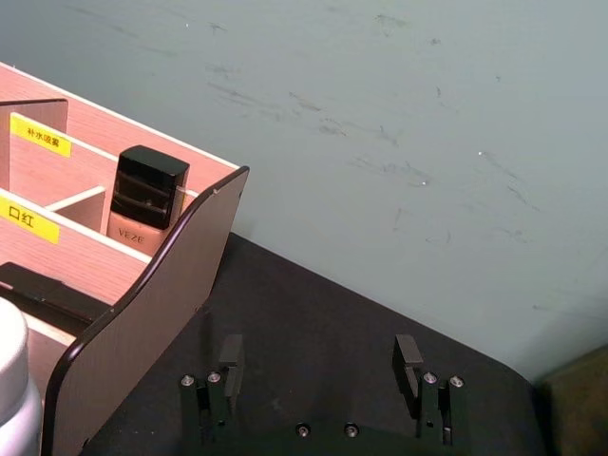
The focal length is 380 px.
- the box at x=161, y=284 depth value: 22 centimeters
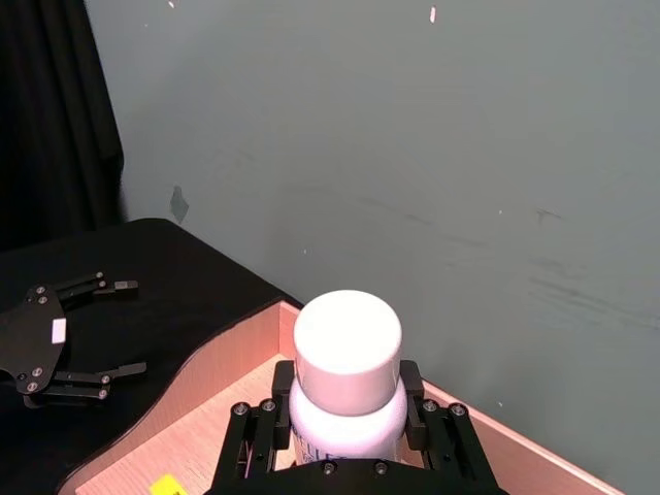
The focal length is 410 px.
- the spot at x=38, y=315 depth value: 30 centimeters
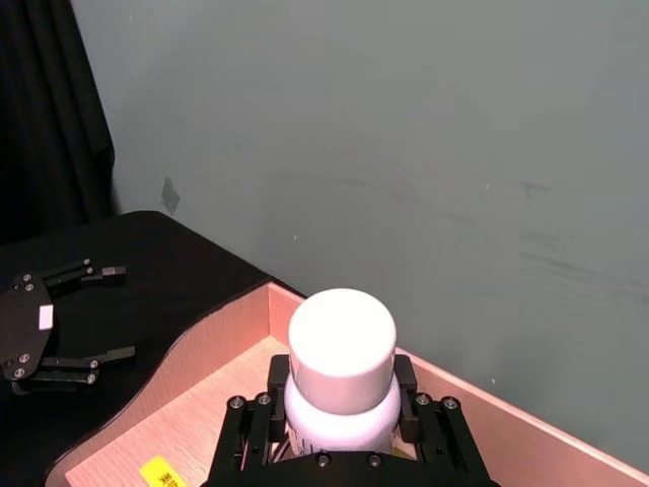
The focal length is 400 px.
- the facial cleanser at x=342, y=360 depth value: 12 centimeters
